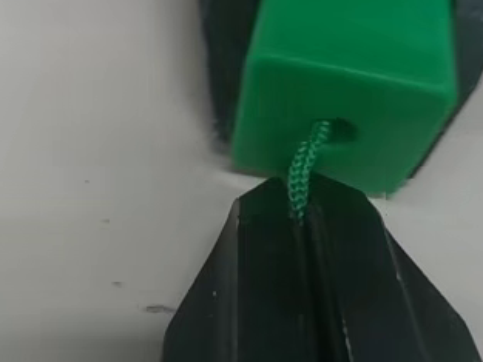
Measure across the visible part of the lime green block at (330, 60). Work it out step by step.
True span ~ 3.0 cm
Edges: (250, 46), (455, 84)
Span in pixels = sqrt((455 - 250)**2 + (84 - 46)**2) = 208 px
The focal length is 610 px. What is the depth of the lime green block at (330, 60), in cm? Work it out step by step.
Depth = focal length * true span / span in pixels = 610 * 3.0 / 208 = 8.8 cm
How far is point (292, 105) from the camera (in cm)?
9.7
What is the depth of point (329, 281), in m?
0.068
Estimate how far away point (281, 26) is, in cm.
9.3
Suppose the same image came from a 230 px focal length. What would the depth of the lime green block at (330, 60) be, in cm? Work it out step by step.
Depth = focal length * true span / span in pixels = 230 * 3.0 / 208 = 3.3 cm
